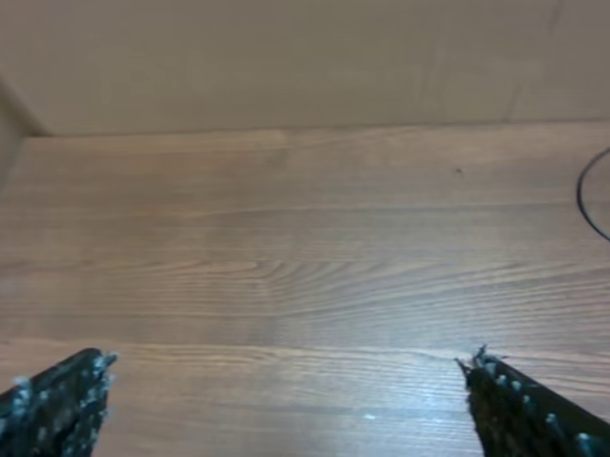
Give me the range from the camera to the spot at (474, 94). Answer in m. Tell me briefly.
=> The depth of the spot at (474, 94) is 0.649 metres.
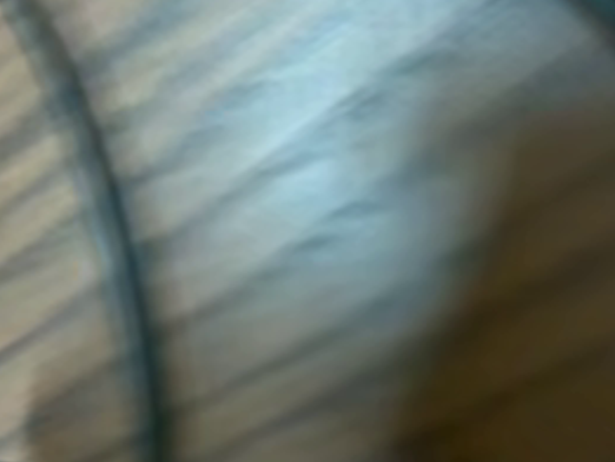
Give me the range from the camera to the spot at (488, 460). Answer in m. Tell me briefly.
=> The depth of the spot at (488, 460) is 0.102 metres.
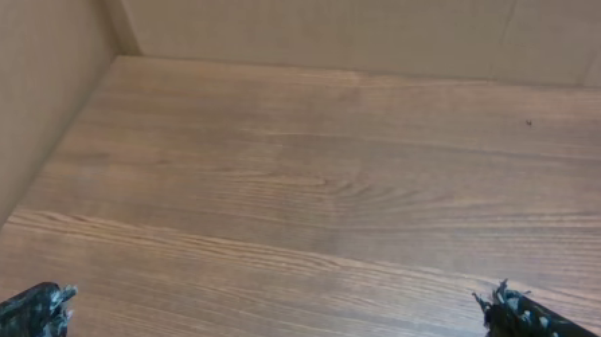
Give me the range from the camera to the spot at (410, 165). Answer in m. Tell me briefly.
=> The depth of the spot at (410, 165) is 0.672 metres.
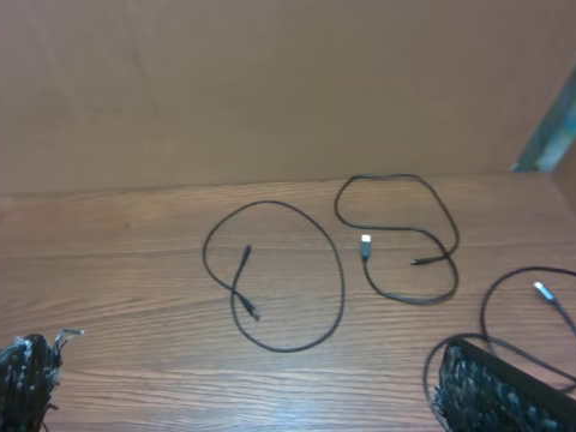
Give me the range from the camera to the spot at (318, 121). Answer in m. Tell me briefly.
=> The depth of the spot at (318, 121) is 0.697 metres.
